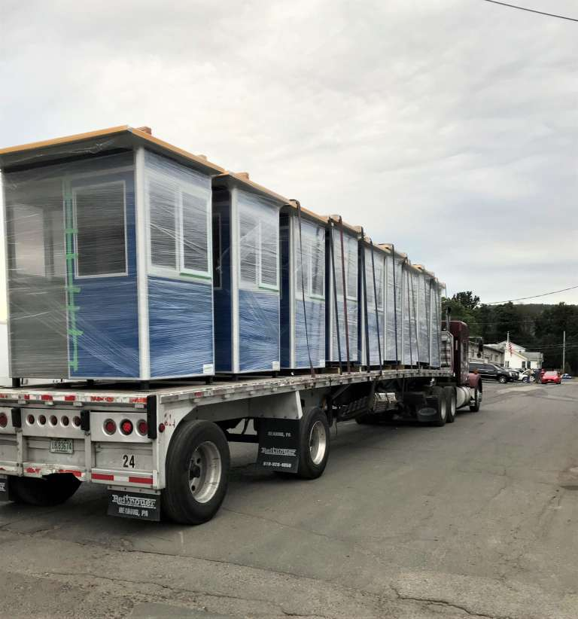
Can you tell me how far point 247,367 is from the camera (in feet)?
23.5

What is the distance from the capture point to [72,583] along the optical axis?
14.5 feet

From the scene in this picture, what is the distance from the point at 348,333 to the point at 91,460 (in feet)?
17.0

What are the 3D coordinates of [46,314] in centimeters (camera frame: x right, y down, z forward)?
(-252, 5, 621)

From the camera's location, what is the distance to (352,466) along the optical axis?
9.28 meters

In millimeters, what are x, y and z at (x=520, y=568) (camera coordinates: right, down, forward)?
(1864, 2088, 4812)

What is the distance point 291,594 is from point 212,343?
2928 mm

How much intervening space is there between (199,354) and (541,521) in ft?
13.1

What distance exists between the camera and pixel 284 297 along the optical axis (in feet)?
27.6

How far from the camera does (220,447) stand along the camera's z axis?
610cm

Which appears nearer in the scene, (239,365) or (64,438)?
(64,438)

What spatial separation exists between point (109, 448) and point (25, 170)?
313 cm

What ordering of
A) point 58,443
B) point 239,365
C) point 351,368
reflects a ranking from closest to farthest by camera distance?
point 58,443 → point 239,365 → point 351,368

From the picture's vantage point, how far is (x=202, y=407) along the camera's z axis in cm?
630

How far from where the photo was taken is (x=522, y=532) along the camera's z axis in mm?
5836

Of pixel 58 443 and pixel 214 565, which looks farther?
pixel 58 443

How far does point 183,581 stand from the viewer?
14.6 ft

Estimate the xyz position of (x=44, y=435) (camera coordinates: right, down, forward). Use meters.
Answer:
(-2.33, 1.20, 5.69)

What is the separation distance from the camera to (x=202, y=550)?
203 inches

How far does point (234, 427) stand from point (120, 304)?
3016mm

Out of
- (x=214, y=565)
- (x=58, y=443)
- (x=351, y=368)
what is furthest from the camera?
(x=351, y=368)

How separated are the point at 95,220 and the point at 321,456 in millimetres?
4492

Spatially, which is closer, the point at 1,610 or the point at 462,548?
the point at 1,610
